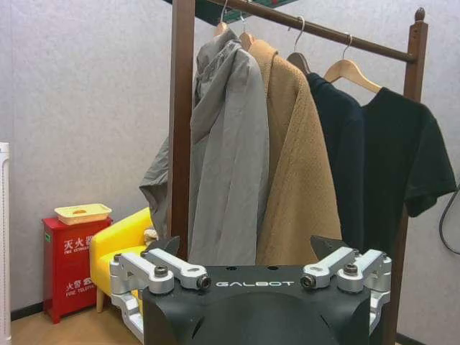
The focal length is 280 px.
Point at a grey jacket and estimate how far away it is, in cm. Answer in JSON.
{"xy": [228, 122], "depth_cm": 46.2}
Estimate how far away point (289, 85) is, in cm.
45.0
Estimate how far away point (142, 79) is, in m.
2.122
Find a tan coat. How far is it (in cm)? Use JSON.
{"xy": [300, 211], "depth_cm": 42.6}
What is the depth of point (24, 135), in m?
1.627
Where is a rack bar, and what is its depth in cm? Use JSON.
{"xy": [368, 46], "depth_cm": 77.4}
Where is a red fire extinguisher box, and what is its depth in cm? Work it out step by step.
Pixel: (69, 290)
Edges: (77, 224), (77, 310)
Size in pixels = 310 - 224 = 86 px
True size ≈ 54.5 cm
Depth = focal length · true size / size in pixels = 280 · 54.5 / 86 = 177.4 cm
